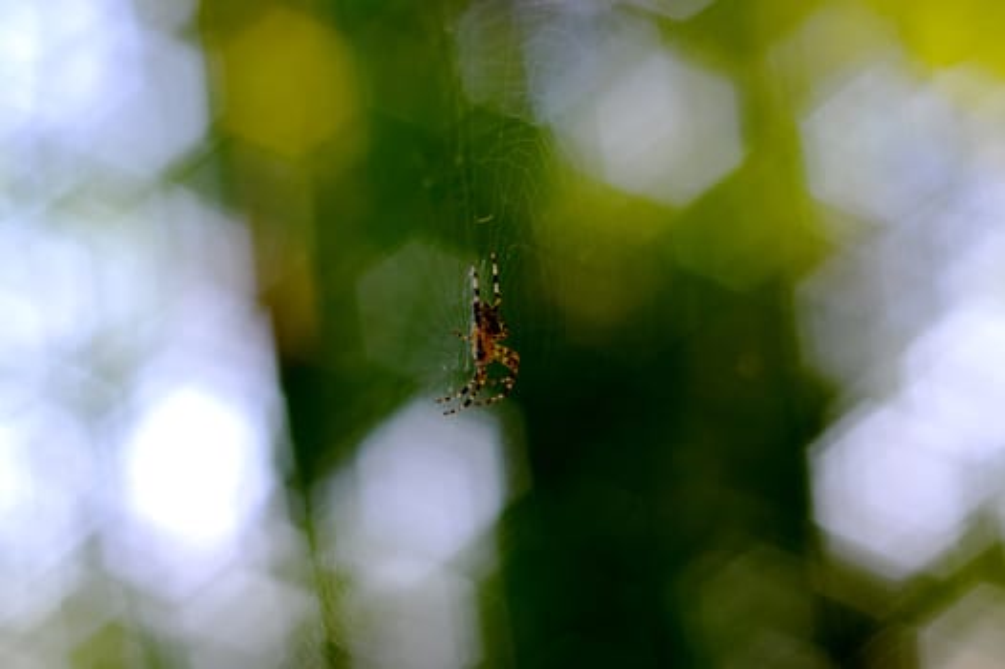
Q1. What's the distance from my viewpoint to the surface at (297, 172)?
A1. 255 mm.

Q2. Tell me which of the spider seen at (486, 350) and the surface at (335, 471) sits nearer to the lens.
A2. The surface at (335, 471).

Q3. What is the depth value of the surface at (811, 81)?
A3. 259 mm.

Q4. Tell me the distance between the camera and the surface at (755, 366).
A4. 242 mm.

